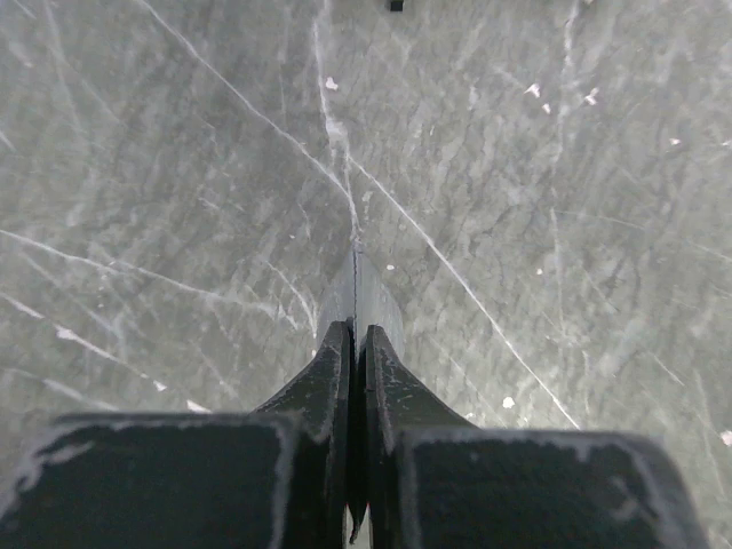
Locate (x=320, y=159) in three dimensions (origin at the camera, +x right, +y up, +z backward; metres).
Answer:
(-0.032, 0.087, -0.329)

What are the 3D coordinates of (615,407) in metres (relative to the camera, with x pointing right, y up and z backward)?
(0.183, -0.095, -0.324)

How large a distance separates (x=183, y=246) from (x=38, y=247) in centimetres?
11.4

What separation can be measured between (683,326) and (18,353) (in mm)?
498

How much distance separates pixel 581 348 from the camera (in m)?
0.324

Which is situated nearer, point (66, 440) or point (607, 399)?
point (66, 440)

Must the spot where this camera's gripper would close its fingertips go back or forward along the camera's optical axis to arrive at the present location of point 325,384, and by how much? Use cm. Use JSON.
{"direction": "back", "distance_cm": 5.4}

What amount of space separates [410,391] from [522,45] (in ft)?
1.042

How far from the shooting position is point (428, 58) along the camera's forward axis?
1.066 feet

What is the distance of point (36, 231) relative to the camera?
0.338 m

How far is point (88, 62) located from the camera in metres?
0.334

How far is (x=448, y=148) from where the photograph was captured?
1.068 ft

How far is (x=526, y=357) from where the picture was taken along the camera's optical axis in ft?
1.069

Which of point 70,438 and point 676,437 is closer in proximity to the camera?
point 70,438

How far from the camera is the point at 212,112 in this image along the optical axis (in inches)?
13.06

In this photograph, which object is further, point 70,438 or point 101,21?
point 101,21

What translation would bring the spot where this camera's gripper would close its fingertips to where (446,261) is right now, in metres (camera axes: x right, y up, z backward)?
(0.058, 0.031, -0.178)

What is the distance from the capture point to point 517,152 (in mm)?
323

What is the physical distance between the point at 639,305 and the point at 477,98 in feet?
0.626

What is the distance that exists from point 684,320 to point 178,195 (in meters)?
0.382

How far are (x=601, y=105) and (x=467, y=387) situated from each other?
0.226 m

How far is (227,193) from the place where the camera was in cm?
33.2

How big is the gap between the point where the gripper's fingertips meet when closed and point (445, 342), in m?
0.190

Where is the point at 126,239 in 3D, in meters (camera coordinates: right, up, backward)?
(-0.180, 0.029, -0.336)

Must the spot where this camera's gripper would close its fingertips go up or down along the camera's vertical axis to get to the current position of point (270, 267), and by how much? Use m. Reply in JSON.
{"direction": "up", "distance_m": 0.027}
